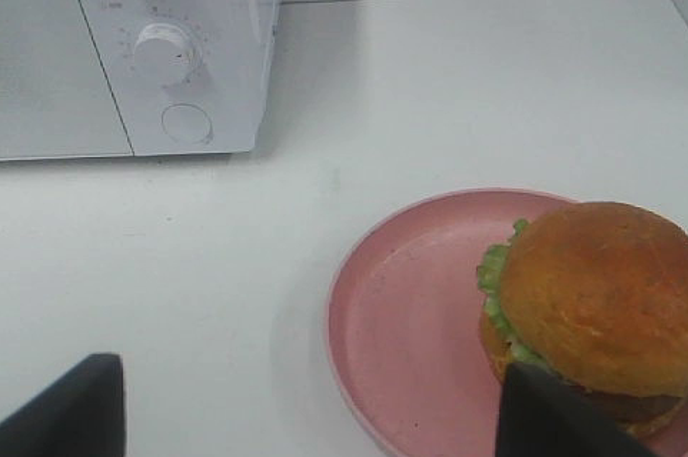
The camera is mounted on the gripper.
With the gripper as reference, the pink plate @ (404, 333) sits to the right.
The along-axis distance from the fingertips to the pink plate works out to 27 cm.
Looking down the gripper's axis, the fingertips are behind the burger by 17 cm.
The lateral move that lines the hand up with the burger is 13 cm right.
